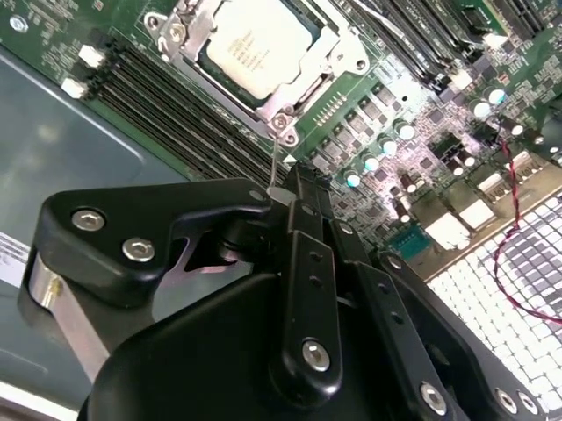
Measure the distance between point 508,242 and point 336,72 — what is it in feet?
0.427

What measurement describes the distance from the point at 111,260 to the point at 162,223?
1.7 centimetres

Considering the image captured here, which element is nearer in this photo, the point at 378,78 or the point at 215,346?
the point at 215,346

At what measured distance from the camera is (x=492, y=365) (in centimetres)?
8.6

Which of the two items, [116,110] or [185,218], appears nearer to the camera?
[185,218]

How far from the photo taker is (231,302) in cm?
7.4

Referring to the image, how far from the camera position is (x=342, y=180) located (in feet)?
0.723

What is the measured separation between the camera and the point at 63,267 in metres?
0.069

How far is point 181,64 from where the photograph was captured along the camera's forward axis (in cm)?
18.4

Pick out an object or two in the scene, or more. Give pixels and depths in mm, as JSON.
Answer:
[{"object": "cpu", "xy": [260, 49], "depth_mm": 175}, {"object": "thin metal socket lever", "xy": [274, 161], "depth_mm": 212}]

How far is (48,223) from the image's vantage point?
6.8 cm

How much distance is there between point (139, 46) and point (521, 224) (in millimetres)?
226

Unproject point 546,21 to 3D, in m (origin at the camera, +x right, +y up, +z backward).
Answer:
(0.134, 0.094, -0.173)

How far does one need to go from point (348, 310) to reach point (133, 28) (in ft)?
0.575

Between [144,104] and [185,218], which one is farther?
[144,104]

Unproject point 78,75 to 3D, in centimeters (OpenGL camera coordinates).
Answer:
(-10.1, 6.7, -17.4)

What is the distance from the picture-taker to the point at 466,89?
0.623ft

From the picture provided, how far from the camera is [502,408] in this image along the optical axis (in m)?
0.074
